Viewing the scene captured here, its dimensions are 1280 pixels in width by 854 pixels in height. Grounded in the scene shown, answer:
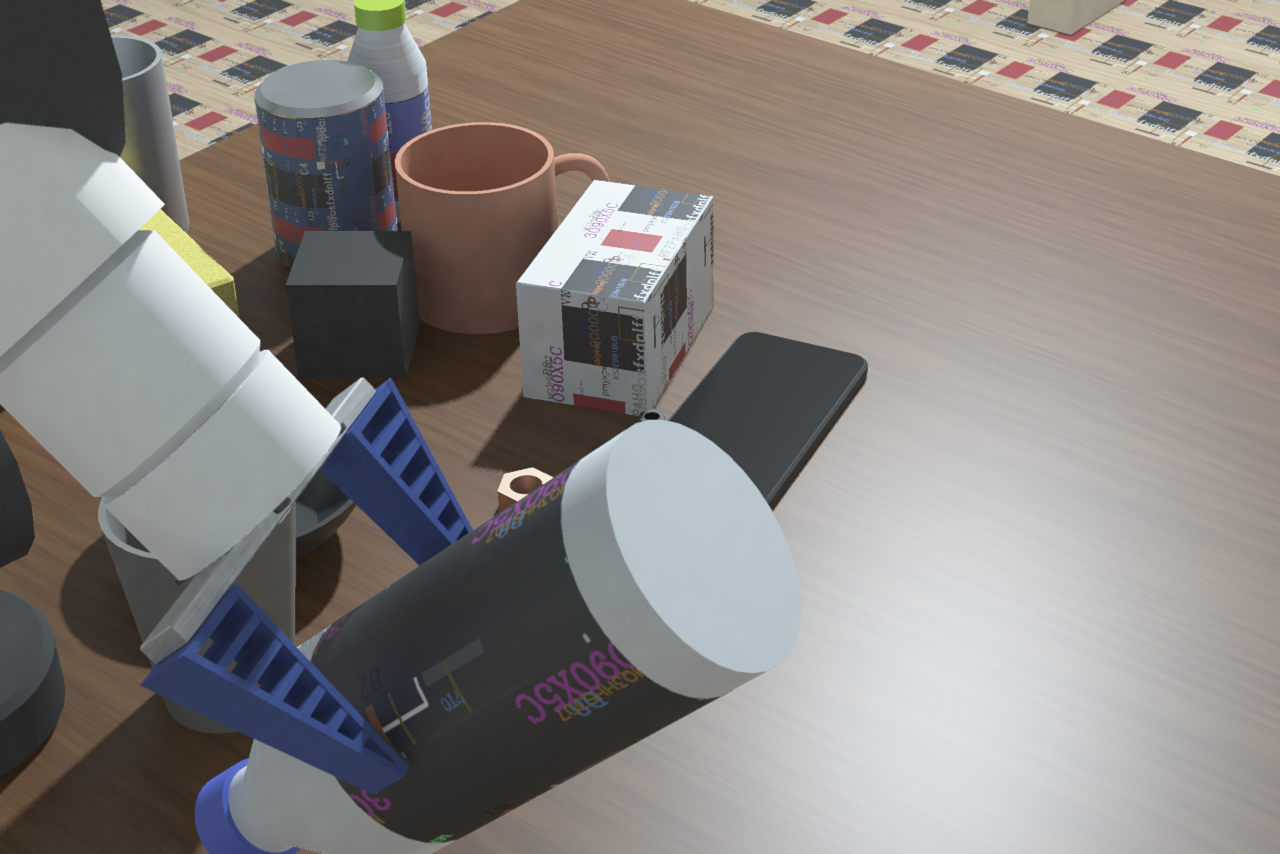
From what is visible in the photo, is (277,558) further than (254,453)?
Yes

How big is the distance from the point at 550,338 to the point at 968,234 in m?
0.304

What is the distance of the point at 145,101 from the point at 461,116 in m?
0.258

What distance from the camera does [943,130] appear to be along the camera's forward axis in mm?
1400

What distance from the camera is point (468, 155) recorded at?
1.232 metres

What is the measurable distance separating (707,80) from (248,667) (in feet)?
3.372

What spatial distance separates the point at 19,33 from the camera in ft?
1.576

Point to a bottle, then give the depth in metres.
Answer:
(534, 650), 0.491 metres

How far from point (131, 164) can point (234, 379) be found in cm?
78.5

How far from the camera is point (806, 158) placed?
4.498 feet

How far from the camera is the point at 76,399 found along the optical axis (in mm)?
495

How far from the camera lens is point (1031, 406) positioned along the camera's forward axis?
1.125m

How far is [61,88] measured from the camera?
0.490m

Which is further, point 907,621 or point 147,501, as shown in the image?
point 907,621

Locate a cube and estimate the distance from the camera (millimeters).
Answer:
(353,304), 1137 millimeters

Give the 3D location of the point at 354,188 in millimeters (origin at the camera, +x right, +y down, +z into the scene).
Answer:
(-165, -138, 1226)

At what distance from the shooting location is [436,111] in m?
1.443

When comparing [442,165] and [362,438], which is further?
[442,165]

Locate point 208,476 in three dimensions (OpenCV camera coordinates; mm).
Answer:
(-102, 12, 502)
